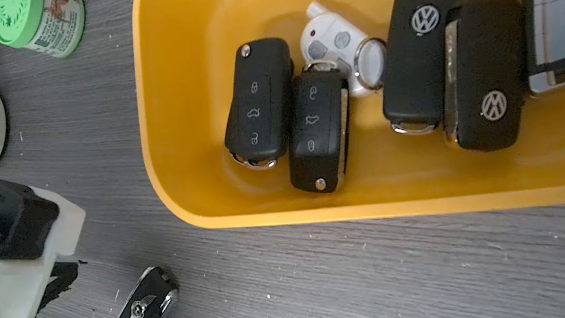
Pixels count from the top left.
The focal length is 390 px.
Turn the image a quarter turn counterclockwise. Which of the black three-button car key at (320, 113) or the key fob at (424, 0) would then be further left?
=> the key fob
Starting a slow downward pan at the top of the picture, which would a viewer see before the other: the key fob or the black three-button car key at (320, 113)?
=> the key fob
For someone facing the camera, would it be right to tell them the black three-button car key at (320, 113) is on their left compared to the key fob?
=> no
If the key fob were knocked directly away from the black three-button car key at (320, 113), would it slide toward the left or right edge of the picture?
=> right
